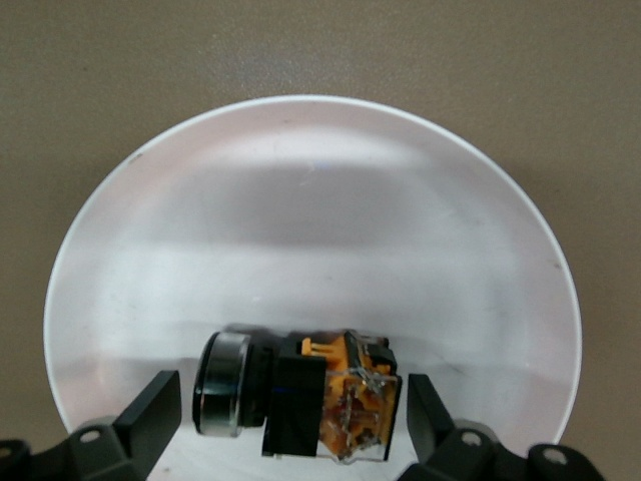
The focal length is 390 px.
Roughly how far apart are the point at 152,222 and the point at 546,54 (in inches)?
5.72

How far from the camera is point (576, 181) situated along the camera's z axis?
0.444ft

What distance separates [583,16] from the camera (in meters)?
0.124

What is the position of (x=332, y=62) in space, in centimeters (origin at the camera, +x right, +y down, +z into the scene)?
(0.3, -6.0, 13.0)

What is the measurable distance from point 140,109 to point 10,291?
0.091 metres

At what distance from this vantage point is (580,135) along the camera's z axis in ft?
0.433

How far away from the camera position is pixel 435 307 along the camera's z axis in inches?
5.70

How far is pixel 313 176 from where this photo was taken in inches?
5.24

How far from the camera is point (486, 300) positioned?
0.143 metres

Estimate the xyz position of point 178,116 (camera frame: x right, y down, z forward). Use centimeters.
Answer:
(-5.1, -4.4, 13.5)

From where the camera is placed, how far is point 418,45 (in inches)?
5.01

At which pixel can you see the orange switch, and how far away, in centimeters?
(300,401), 12.5 centimeters

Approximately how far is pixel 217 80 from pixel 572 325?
5.68 inches

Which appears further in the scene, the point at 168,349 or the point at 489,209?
the point at 168,349

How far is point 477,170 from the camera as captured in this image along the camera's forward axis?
0.120 m

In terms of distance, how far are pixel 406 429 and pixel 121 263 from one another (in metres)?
0.129
